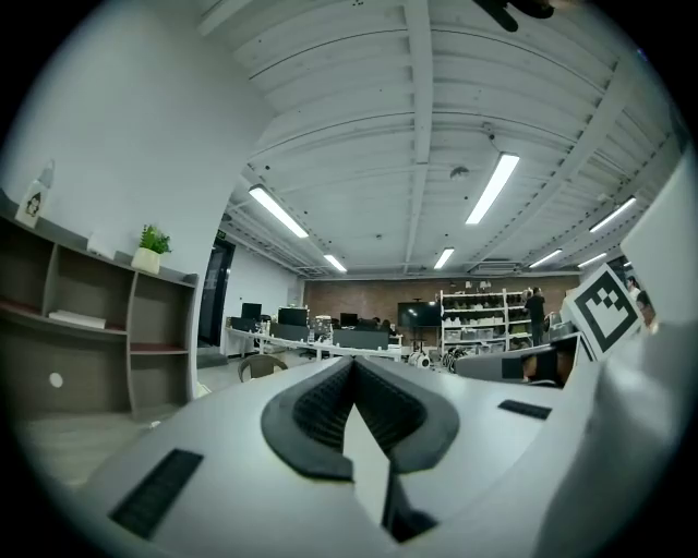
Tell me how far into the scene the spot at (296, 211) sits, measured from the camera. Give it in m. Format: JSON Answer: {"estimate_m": 2.51}
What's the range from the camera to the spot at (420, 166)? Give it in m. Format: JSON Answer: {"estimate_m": 1.37}
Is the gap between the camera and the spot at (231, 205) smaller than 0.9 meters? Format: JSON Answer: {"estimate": false}
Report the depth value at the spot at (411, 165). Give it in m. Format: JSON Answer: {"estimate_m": 1.56}
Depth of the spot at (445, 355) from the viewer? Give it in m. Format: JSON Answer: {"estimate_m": 3.40}
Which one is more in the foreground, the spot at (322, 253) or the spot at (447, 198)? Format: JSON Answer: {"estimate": "spot at (447, 198)"}
